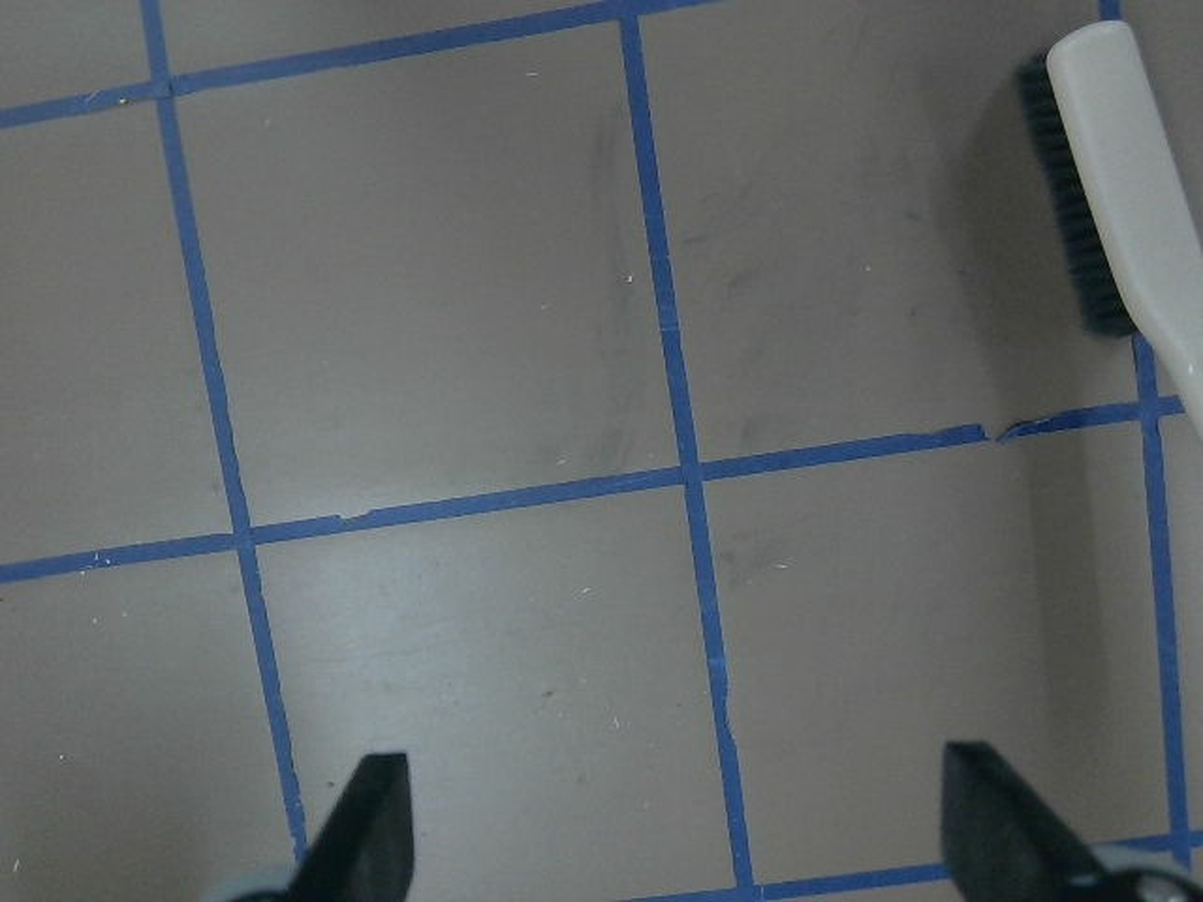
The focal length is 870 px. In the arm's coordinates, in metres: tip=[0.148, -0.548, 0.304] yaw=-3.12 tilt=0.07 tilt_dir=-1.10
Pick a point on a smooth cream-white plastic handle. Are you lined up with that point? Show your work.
Smooth cream-white plastic handle: pixel (1096, 70)
Where the gripper would land: (651, 539)
Offset right in the image ≈ 0.203 m
Offset up in the image ≈ 0.215 m
Image right, in the arm's axes = (cos(yaw), sin(yaw)) = (cos(-3.12), sin(-3.12)) = (-1.000, -0.022)
Image up, in the arm's axes = (-sin(yaw), cos(yaw)) = (0.022, -1.000)
Move = offset right * image right + offset up * image up = 0.203 * (-1.000, -0.022) + 0.215 * (0.022, -1.000) = (-0.198, -0.219) m
Goal = tip + move = (0.148, -0.548) + (-0.198, -0.219) = (-0.050, -0.767) m
Distance to move = sqrt((-0.198)^2 + (-0.219)^2) = 0.295 m
Lined up (within 0.02 m)? 0.295 >= 0.02, so no
